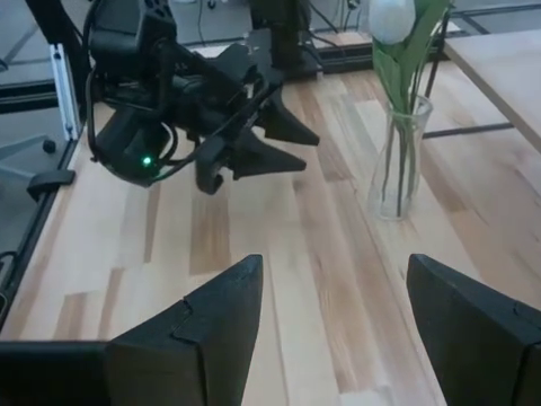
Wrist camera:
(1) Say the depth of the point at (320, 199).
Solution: 467 millimetres, roughly.
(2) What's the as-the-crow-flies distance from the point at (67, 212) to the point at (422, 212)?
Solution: It comes to 451 millimetres.
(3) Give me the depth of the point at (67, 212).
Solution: I'd estimate 493 millimetres.
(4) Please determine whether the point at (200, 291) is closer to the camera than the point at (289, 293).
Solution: yes
